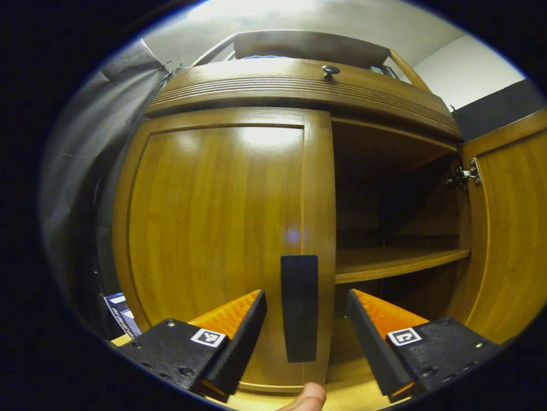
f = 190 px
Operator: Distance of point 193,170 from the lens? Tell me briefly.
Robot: The estimated depth of point 193,170 from the camera is 18.0 centimetres.
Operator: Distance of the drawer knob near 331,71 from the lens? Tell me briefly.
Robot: The estimated depth of the drawer knob near 331,71 from the camera is 18.3 centimetres.
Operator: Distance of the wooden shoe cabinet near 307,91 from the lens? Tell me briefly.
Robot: The estimated depth of the wooden shoe cabinet near 307,91 from the camera is 18.8 centimetres.
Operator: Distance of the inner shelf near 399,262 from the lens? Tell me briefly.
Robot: The estimated depth of the inner shelf near 399,262 from the camera is 20.3 centimetres.
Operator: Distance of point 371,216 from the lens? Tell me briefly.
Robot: The estimated depth of point 371,216 from the camera is 49.7 centimetres.
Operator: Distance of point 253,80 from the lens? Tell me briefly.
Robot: The estimated depth of point 253,80 from the camera is 19.7 centimetres.
